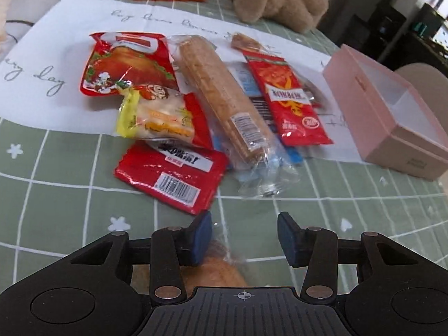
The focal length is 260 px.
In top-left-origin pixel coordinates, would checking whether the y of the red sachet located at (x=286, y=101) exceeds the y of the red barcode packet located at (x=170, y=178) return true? no
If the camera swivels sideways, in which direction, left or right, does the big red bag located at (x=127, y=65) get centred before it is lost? left
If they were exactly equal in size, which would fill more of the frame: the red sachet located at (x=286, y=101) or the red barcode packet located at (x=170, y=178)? the red barcode packet
